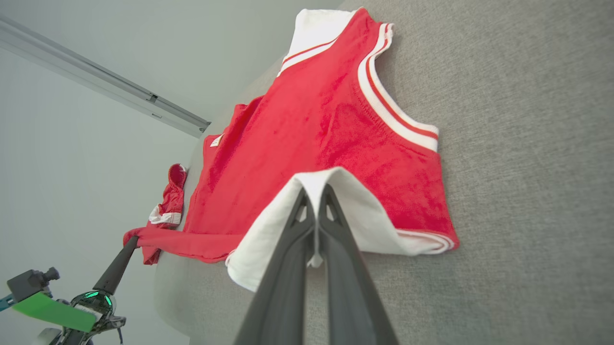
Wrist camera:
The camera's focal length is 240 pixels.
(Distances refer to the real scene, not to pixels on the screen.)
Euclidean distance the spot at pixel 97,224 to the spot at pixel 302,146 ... 88.3 centimeters.
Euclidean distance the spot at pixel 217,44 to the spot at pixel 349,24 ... 71.0 centimeters.
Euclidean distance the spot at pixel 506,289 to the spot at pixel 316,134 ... 17.6 centimeters.
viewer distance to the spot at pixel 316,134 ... 23.3 centimeters.
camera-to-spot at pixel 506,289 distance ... 11.6 centimeters.
